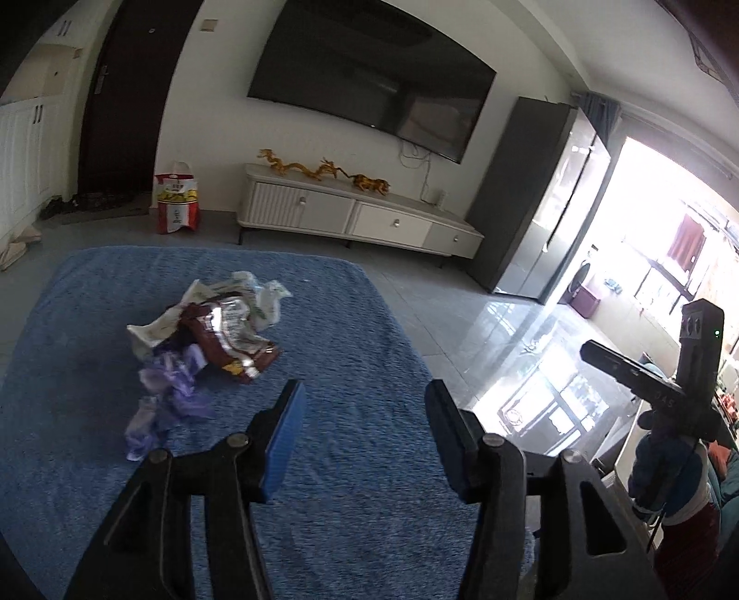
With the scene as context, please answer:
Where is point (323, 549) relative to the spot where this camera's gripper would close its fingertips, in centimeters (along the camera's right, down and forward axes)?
(-3.5, 15.9, 4.1)

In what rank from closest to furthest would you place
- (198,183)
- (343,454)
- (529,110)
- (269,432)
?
(269,432)
(343,454)
(198,183)
(529,110)

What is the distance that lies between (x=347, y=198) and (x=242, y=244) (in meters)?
0.65

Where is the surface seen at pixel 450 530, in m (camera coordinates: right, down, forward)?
(0.083, 0.213, 0.209)

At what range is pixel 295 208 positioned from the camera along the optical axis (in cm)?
145.2

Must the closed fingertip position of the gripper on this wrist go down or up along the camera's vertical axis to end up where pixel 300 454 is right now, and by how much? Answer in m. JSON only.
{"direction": "down", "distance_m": 0.099}

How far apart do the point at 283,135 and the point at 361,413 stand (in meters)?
1.64

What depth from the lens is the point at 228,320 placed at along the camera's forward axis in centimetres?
29.3

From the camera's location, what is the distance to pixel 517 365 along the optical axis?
142.5 cm

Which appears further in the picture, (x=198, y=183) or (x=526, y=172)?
(x=526, y=172)

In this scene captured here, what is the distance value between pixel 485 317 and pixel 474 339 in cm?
36.7

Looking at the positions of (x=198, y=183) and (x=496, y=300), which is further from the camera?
(x=496, y=300)

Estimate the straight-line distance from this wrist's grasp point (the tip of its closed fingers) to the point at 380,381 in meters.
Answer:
0.23

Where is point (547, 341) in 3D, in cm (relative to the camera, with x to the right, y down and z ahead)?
(140.8, 22.6, 187.4)

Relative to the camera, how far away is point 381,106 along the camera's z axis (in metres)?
1.43

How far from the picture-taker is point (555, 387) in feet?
4.55

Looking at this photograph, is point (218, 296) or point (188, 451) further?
point (218, 296)

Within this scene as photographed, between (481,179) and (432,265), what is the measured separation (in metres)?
0.91

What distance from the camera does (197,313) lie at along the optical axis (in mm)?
268

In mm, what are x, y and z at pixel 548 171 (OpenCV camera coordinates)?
(1354, -1053, 1600)

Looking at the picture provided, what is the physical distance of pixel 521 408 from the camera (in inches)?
44.55

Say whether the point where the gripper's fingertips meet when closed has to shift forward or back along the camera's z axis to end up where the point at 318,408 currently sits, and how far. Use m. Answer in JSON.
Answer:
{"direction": "forward", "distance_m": 0.159}

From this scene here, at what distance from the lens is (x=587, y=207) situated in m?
1.99

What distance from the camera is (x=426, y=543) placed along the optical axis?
7.63 inches

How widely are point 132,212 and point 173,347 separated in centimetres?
188.0

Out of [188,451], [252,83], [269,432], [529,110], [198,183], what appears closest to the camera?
[269,432]

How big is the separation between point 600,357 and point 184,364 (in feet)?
1.24
